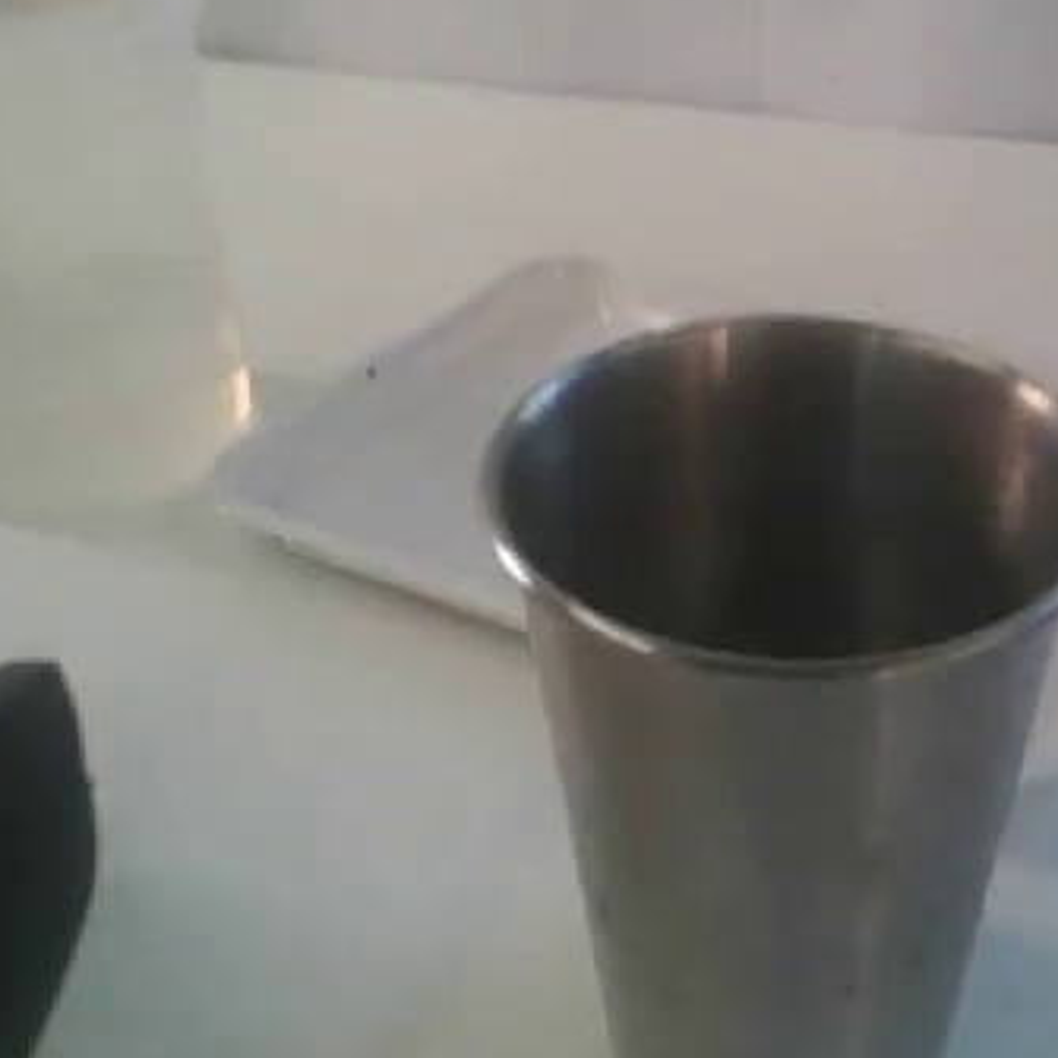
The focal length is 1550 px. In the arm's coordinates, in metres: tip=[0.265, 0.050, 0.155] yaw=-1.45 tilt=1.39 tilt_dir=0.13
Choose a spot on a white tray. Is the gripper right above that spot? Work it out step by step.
White tray: at (358, 481)
Going straight down, the gripper lands: below the image
Gap right in the image ≈ -0.094 m
Gap up in the image ≈ 0.288 m
Image right, in the arm's axes = (cos(yaw), sin(yaw)) = (cos(-1.45), sin(-1.45)) = (0.121, -0.993)
Image up, in the arm's axes = (-sin(yaw), cos(yaw)) = (0.993, 0.121)
Move = gap right * image right + gap up * image up = -0.094 * (0.121, -0.993) + 0.288 * (0.993, 0.121) = (0.275, 0.128) m
Goal = tip + move = (0.265, 0.050) + (0.275, 0.128) = (0.540, 0.178) m
Distance to move = sqrt(0.275^2 + 0.128^2) = 0.303 m
Lined up (within 0.02 m)? 0.303 >= 0.02, so no
